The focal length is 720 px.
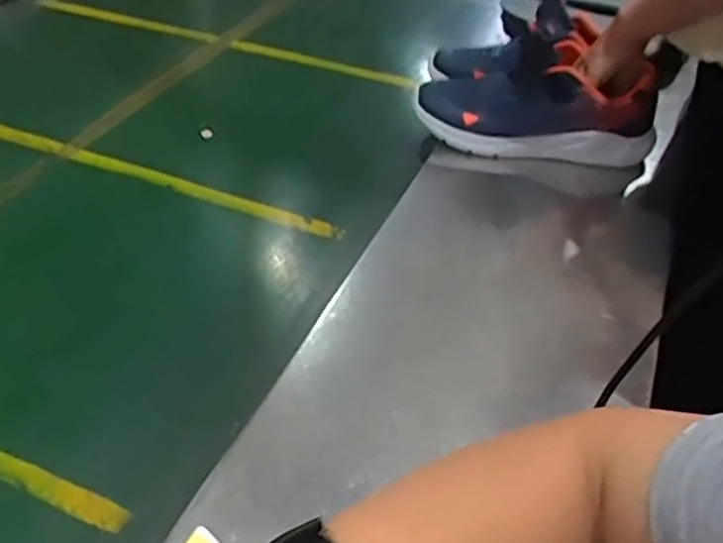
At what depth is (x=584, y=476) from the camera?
0.294 m

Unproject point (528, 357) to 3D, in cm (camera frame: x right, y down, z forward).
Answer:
(13.1, 6.7, 56.2)

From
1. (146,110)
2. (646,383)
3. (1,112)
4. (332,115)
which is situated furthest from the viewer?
(1,112)

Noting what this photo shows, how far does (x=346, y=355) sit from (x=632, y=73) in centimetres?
44.9

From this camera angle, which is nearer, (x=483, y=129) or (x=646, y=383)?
(x=646, y=383)

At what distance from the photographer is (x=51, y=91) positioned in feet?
4.368

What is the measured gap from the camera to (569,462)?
29.7cm

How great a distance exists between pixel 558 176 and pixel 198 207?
1.328ft

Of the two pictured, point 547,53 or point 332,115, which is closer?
point 547,53

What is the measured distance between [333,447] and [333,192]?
534 mm

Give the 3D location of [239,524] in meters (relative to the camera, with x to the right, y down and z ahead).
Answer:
(-0.080, 0.166, 0.468)

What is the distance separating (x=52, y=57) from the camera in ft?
4.304

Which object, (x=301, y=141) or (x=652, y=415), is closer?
(x=652, y=415)

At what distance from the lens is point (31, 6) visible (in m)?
1.260

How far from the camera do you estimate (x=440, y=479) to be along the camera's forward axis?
305mm

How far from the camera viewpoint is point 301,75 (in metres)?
0.983

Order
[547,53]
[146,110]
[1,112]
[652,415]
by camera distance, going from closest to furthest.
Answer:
[652,415]
[547,53]
[146,110]
[1,112]

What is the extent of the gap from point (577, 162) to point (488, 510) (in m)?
0.588

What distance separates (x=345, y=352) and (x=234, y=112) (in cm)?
58.7

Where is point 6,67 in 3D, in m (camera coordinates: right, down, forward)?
(-0.643, -0.369, 1.296)

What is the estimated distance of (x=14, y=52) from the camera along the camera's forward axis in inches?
50.82

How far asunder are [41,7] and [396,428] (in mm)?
1112

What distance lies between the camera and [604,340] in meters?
0.594
